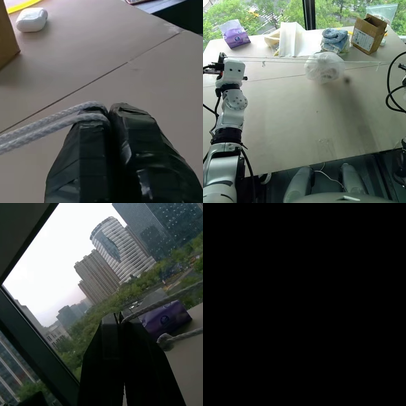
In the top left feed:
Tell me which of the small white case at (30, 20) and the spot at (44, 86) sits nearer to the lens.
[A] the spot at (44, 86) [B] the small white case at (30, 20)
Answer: [A] the spot at (44, 86)
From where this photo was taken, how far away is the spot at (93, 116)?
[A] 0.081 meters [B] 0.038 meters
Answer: [A] 0.081 meters
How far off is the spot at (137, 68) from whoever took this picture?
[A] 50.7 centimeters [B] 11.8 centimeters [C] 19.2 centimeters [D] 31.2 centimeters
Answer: [D] 31.2 centimeters
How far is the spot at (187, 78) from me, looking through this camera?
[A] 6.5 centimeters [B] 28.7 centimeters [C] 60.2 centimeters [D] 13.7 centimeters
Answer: [B] 28.7 centimeters
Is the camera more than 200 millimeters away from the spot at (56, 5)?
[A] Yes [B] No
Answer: [A] Yes
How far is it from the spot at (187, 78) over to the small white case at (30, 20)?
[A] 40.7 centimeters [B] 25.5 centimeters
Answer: [B] 25.5 centimeters
